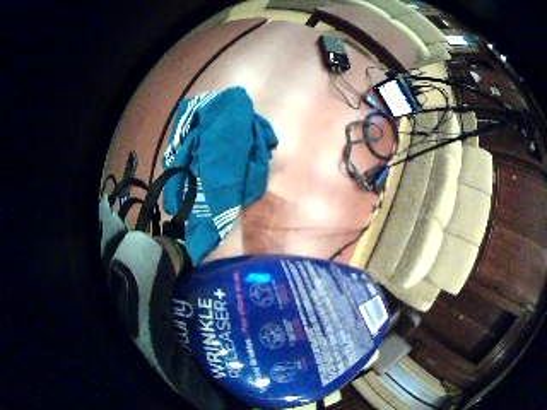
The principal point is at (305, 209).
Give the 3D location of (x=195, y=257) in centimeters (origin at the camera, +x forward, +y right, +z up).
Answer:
(22.7, -25.5, -11.0)

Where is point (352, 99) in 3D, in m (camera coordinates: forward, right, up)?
(0.277, 0.132, 0.310)

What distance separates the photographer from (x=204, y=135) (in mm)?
165

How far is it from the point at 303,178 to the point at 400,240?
1.002 metres

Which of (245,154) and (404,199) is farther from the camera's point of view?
(404,199)

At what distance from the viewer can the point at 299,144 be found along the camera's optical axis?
0.276 metres

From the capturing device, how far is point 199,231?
0.225m

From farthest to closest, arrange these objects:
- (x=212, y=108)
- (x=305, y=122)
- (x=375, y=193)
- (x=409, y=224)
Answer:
(x=409, y=224) > (x=375, y=193) > (x=305, y=122) > (x=212, y=108)

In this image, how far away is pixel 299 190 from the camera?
30.6 cm

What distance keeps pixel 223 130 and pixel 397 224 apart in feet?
3.926

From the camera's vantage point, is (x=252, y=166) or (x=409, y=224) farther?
(x=409, y=224)

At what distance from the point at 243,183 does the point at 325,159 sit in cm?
19.7

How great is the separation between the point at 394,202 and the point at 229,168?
1.201 metres

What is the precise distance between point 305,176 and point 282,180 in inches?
2.09

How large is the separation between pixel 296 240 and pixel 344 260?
199 millimetres

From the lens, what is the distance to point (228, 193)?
21.5 centimetres

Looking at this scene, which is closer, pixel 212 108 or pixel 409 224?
pixel 212 108

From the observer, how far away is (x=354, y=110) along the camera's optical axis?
0.941ft

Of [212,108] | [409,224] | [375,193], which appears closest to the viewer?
[212,108]

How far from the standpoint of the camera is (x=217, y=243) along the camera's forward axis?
246 millimetres

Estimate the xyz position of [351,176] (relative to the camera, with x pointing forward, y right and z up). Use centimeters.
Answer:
(33.9, 12.4, 9.0)

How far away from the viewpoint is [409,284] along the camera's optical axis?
0.718m

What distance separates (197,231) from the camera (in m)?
0.225
